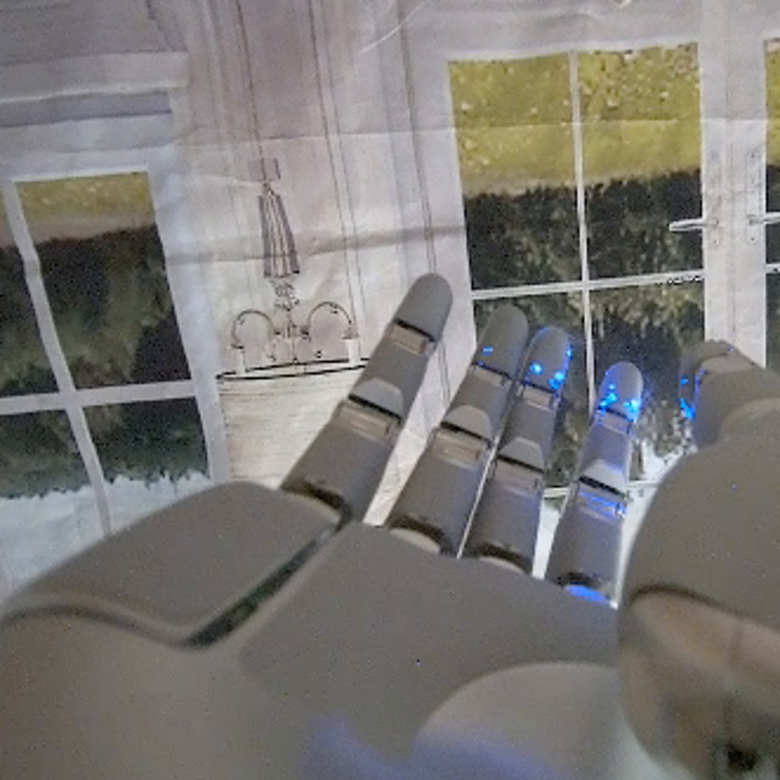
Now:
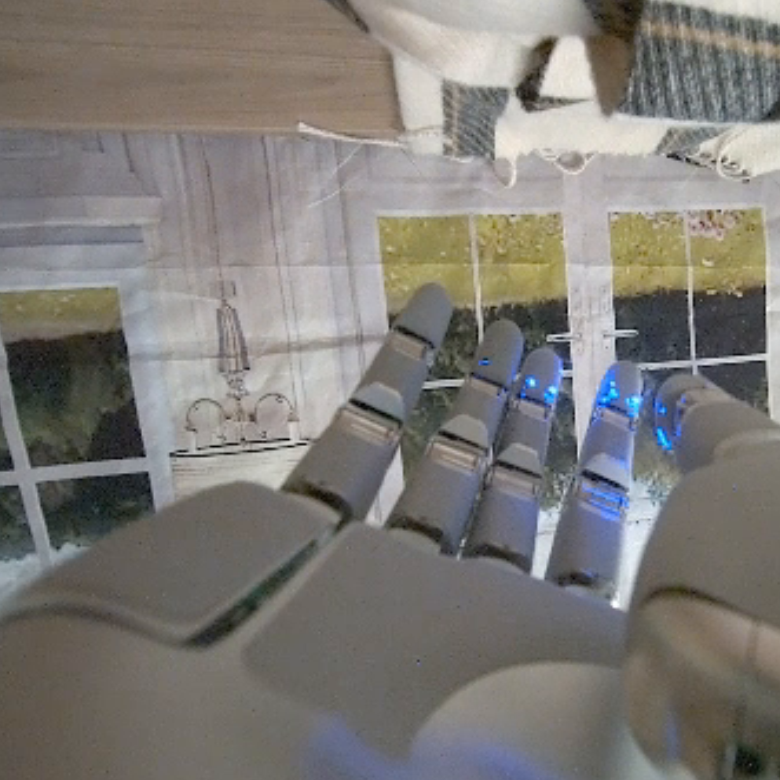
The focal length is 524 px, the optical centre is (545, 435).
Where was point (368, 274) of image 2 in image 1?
[438, 143]
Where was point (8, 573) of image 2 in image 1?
[66, 506]
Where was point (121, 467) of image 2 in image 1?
[167, 391]
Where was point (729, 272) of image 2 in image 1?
out of view
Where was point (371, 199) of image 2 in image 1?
[439, 37]
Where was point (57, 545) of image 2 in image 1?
[110, 477]
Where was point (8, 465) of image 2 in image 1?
[52, 386]
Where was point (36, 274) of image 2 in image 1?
[59, 158]
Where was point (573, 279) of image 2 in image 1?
[711, 140]
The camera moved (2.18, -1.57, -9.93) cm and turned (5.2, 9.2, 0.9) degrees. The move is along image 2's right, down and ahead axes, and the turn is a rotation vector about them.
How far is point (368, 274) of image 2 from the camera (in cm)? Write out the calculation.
Match in image 1: (438, 143)
Lens distortion: small, but non-square pixels can throw off triangulation
Depth: about 42.3 cm
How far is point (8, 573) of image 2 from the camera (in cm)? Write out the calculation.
Match in image 1: (66, 506)
Lens distortion: small, but non-square pixels can throw off triangulation
Depth: about 40.7 cm
